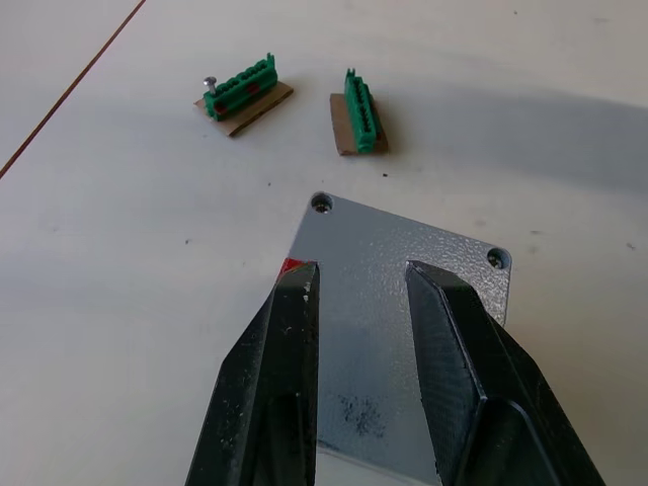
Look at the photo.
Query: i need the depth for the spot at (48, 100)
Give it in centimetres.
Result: 21.1 cm.
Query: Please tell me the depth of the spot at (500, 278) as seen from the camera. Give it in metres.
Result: 0.125 m.
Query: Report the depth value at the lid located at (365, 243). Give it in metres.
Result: 0.128 m.
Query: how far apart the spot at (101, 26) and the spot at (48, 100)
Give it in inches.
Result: 2.6 in.
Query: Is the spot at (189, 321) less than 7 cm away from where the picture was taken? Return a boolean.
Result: False
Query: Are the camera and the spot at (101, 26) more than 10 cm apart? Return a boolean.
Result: True
